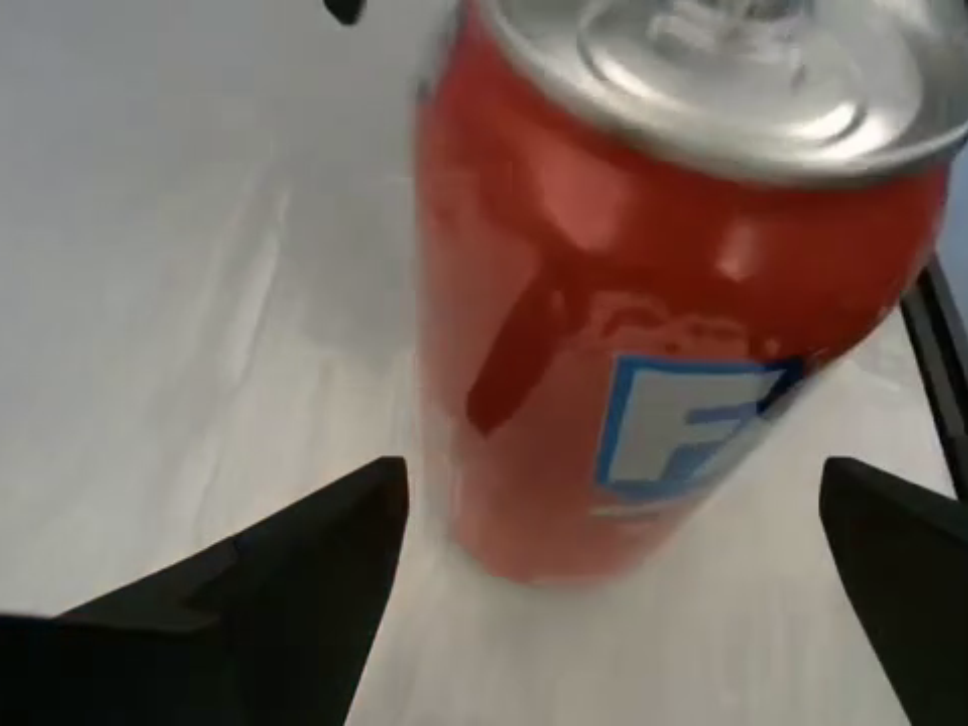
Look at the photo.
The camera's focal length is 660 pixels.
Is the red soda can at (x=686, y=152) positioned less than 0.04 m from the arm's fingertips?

No

